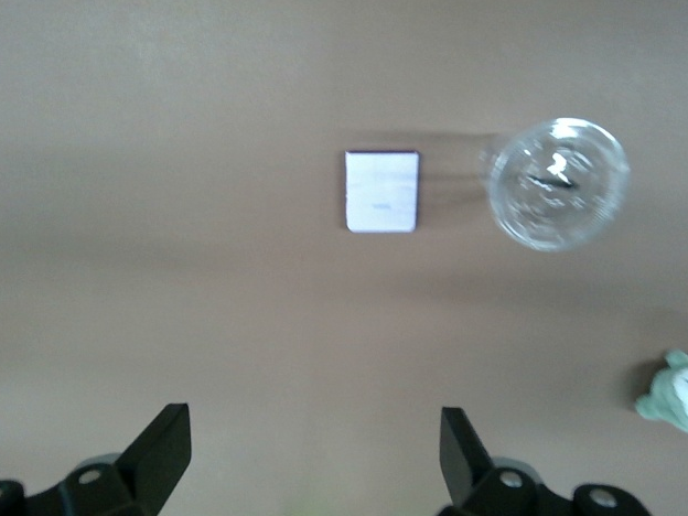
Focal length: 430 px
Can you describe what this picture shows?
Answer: A pale surface holds a white rectangular object, a clear round glass and a partly visible mint-green plush, with two black gripper fingers at the bottom edge.
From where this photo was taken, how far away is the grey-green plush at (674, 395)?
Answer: 0.474 m
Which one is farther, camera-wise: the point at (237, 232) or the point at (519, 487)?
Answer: the point at (237, 232)
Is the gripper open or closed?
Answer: Open
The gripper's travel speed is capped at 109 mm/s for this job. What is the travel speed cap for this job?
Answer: 109 mm/s
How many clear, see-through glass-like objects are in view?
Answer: One
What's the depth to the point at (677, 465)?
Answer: 0.570 m
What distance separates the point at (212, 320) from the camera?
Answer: 0.535 m
